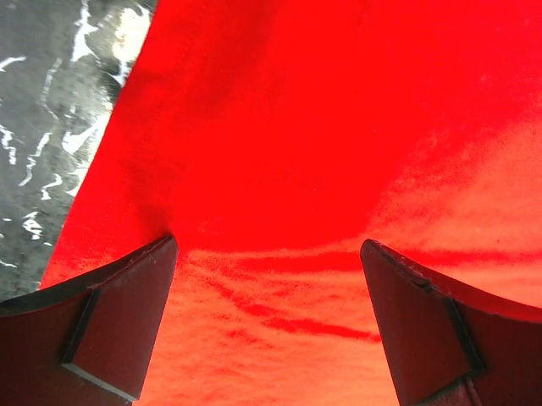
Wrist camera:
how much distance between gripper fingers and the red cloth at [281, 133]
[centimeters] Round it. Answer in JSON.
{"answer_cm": 5}
